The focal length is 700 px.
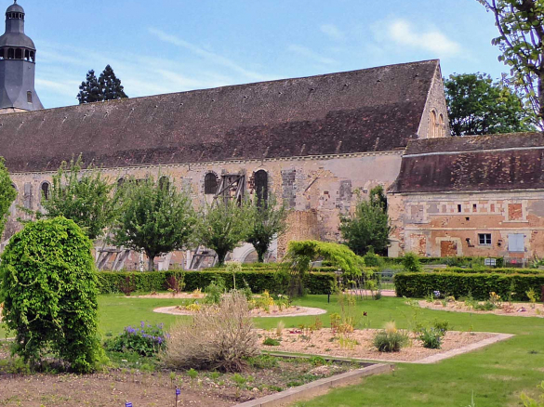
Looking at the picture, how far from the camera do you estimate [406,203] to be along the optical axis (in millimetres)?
32185

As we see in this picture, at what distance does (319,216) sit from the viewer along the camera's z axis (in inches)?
1437

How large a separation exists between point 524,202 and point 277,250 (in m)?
12.2

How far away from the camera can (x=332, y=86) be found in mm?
39828

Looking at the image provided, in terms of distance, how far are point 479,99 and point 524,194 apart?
1814cm

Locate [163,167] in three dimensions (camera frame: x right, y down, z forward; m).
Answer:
(-6.26, -2.07, 40.57)

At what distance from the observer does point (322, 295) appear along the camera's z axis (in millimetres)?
22133

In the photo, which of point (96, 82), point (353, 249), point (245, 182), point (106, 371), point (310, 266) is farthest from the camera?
point (96, 82)

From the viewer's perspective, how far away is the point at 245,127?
40.1 meters

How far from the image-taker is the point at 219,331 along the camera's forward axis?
9.47m

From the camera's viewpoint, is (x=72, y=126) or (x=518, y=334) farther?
(x=72, y=126)

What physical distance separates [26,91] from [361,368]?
50264 millimetres

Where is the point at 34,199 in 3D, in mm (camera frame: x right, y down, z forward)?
(-14886, -270, 44509)

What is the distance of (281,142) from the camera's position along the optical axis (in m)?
38.1

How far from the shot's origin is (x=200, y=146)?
132 ft

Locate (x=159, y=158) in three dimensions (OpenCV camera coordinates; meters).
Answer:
(-6.54, -2.63, 40.94)

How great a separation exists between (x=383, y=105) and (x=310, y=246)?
63.7ft

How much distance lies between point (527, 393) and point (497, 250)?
23213mm

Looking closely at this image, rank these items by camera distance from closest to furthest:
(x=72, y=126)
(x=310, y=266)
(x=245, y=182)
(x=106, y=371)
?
(x=106, y=371) → (x=310, y=266) → (x=245, y=182) → (x=72, y=126)

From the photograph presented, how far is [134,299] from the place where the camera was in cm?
2117

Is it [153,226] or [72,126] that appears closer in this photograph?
[153,226]

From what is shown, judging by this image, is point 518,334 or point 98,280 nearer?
point 98,280

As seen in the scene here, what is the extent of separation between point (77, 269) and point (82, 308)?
1.68 ft
